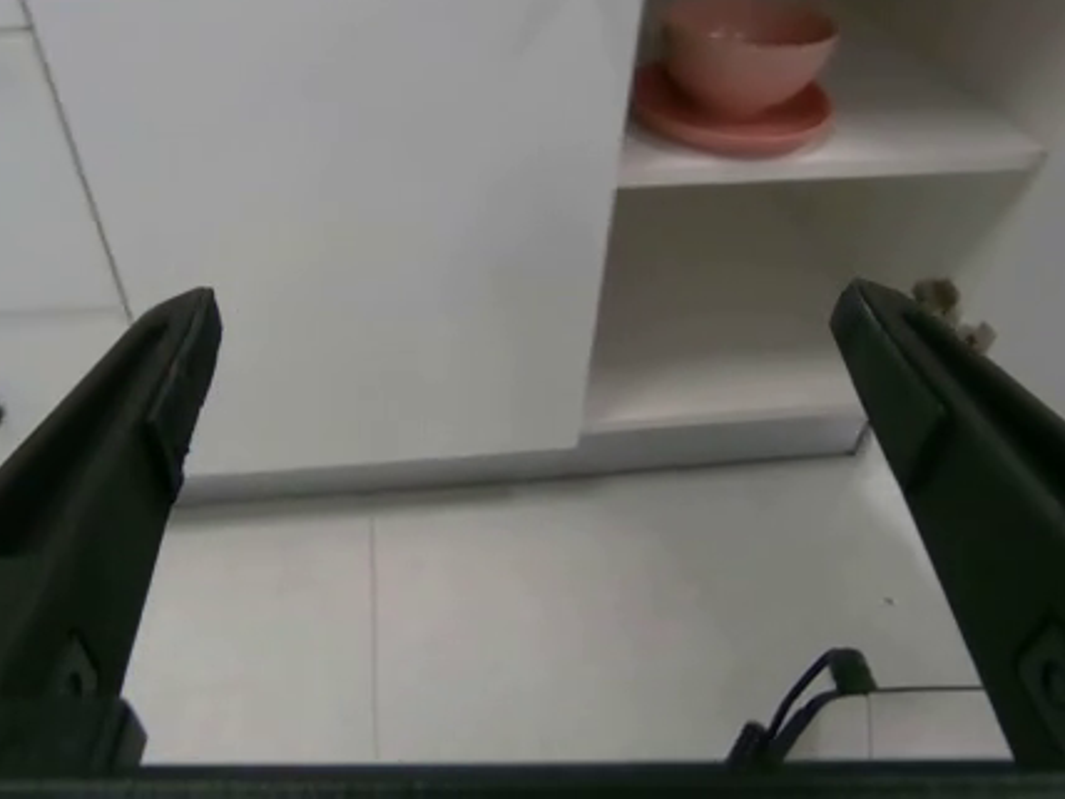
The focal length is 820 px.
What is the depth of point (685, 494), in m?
0.905
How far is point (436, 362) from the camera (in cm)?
71.8
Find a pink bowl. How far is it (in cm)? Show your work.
Pixel: (752, 73)
Edge pixels: (668, 54), (829, 54)
Size in the image = 829 - 668 = 161 px
Actual size: about 12.6 cm
Distance = focal length * actual size / size in the image = 820 * 12.6 / 161 = 64.2 cm
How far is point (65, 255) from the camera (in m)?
0.601
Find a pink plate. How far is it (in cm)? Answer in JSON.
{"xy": [790, 125], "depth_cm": 66.5}
